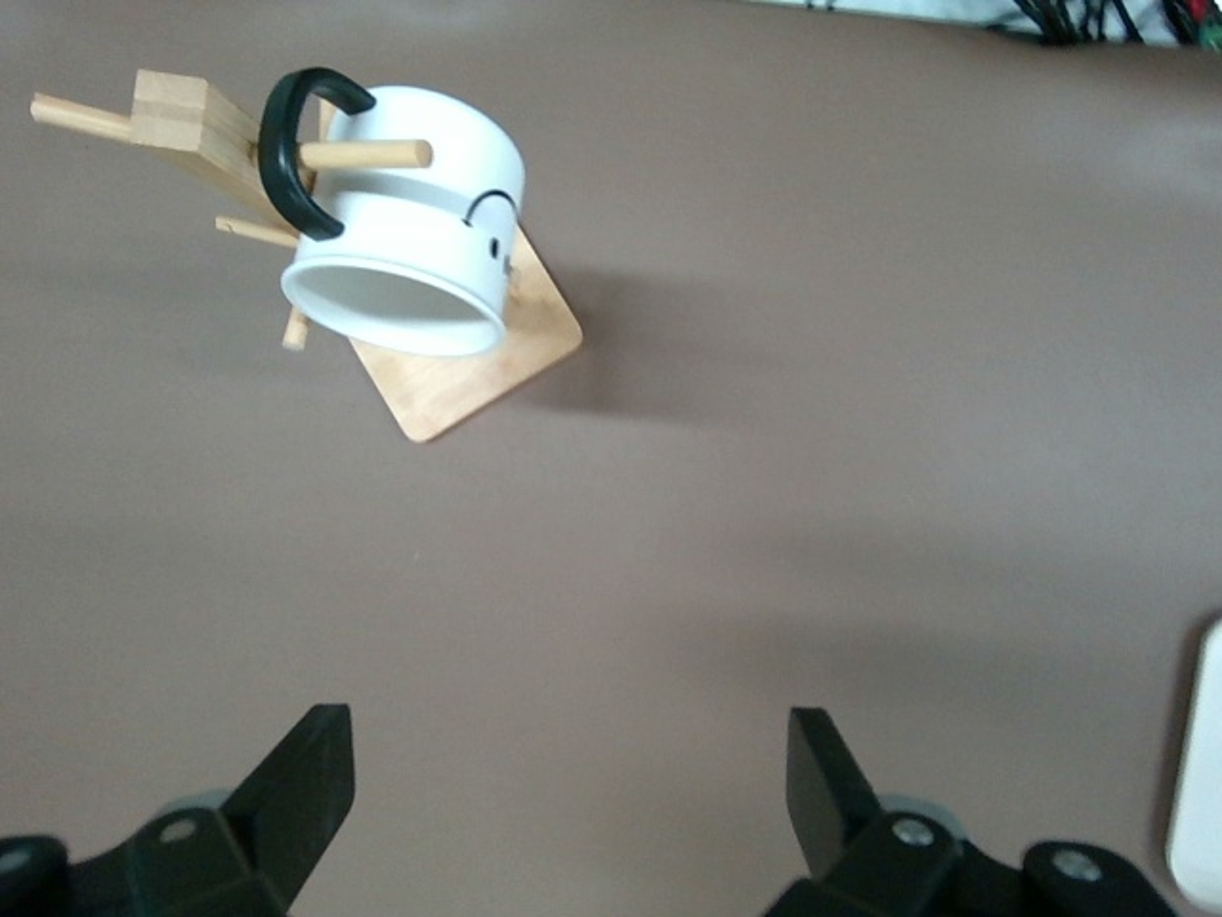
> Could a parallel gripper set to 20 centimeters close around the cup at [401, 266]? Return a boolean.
true
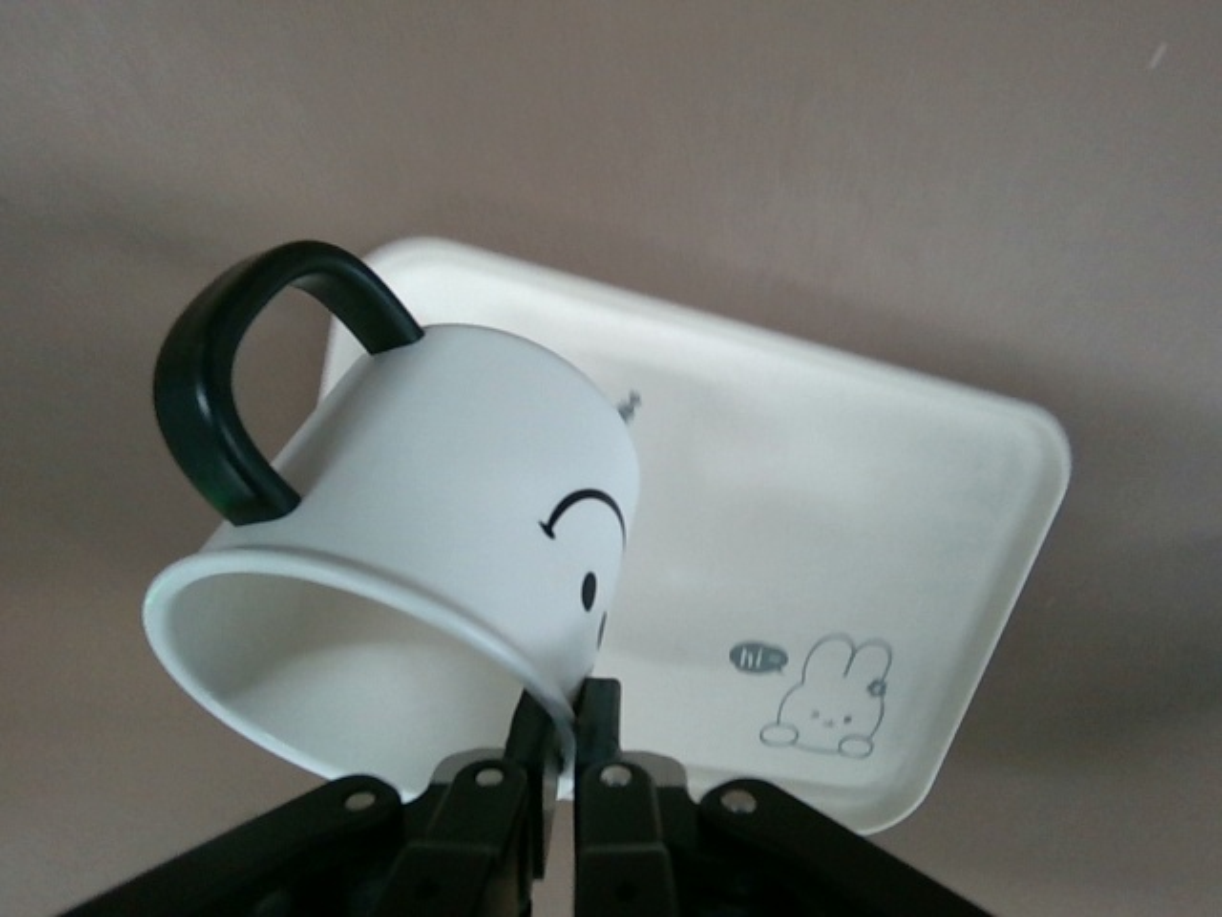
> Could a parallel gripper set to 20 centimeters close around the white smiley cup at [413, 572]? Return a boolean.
true
